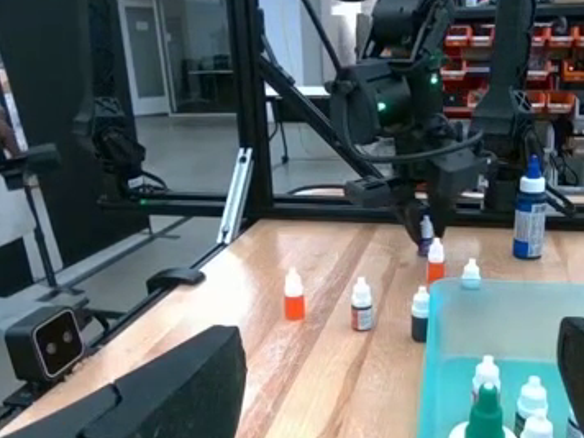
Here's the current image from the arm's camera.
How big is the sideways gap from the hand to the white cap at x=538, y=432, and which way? right: 9 cm
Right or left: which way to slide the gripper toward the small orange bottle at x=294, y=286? left
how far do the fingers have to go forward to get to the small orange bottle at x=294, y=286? about 36 cm
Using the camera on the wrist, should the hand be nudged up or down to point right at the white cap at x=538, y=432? down
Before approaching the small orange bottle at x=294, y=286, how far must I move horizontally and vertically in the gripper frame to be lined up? left: 6 cm; down: 15 cm
